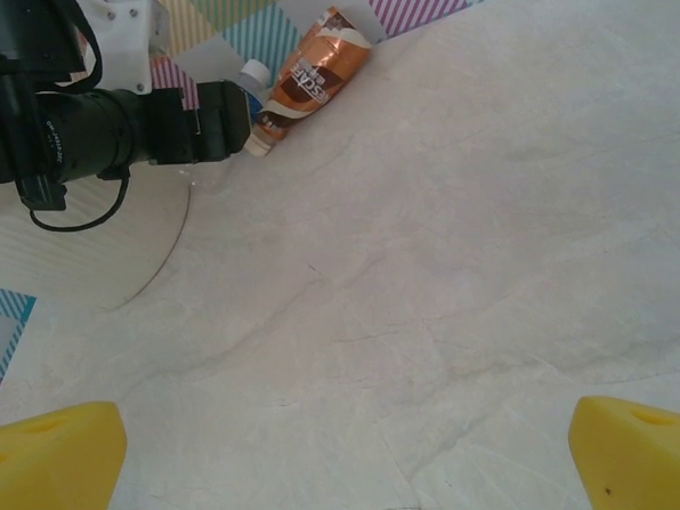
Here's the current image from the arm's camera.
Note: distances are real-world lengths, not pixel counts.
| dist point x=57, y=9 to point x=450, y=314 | 30.5 cm |
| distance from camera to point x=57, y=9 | 25.6 cm |
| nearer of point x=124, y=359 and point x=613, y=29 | point x=613, y=29 |
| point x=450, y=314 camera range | 30.6 cm |
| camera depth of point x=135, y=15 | 33.9 cm |
